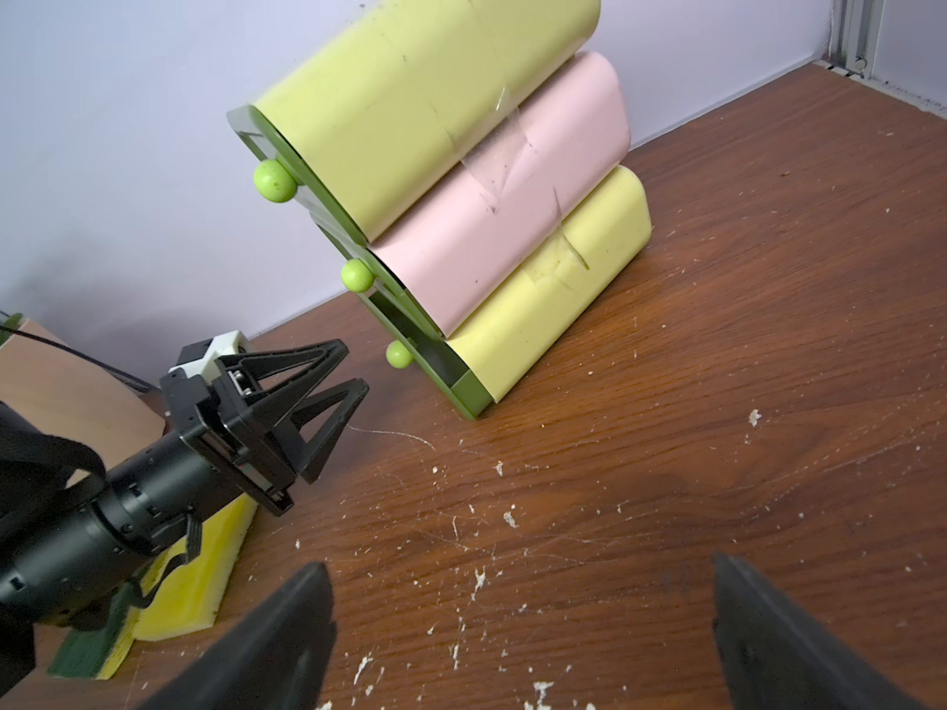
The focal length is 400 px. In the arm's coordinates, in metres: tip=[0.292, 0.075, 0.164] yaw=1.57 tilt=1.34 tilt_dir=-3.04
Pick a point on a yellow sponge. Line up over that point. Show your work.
Yellow sponge: pixel (180, 612)
Spot straight below the gripper: below the picture
Offset right in the picture ≈ -0.343 m
Offset up in the picture ≈ 0.073 m
Picture right, in the arm's axes = (cos(yaw), sin(yaw)) = (cos(1.57), sin(1.57)) = (0.001, 1.000)
Picture up, in the arm's axes = (-sin(yaw), cos(yaw)) = (-1.000, 0.001)
Move = offset right × picture right + offset up × picture up = -0.343 × (0.001, 1.000) + 0.073 × (-1.000, 0.001) = (-0.073, -0.343) m
Goal = tip + move = (0.292, 0.075) + (-0.073, -0.343) = (0.219, -0.268) m
Distance to move = √((-0.073)² + (-0.343)²) = 0.351 m
Already lined up (within 0.02 m)? 0.351 ≥ 0.02, so no
